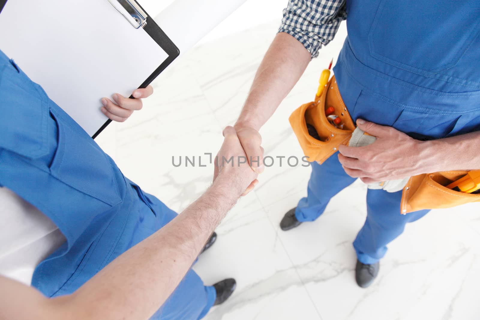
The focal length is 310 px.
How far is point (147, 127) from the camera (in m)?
1.689
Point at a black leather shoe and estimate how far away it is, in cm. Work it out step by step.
Location: (366, 273)
Opposite edges: (357, 284), (376, 262)
Apparent size = sqrt((376 - 357)**2 + (284 - 262)**2) = 29 px
Actual size ~ 11.1 cm
Distance = focal length * actual size / apparent size = 310 * 11.1 / 29 = 118.7 cm
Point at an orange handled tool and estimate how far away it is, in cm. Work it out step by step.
Location: (324, 79)
Opposite edges: (317, 96), (332, 58)
Apparent size = sqrt((332 - 317)**2 + (96 - 58)**2) = 41 px
Actual size ~ 11.3 cm
Distance = focal length * actual size / apparent size = 310 * 11.3 / 41 = 85.4 cm
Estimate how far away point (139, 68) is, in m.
0.771
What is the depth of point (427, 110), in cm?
65.6
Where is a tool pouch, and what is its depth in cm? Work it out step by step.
Location: (322, 124)
Opposite edges: (312, 161), (334, 77)
Apparent size = sqrt((334 - 312)**2 + (161 - 77)**2) = 87 px
Actual size ~ 23.9 cm
Distance = focal length * actual size / apparent size = 310 * 23.9 / 87 = 85.2 cm
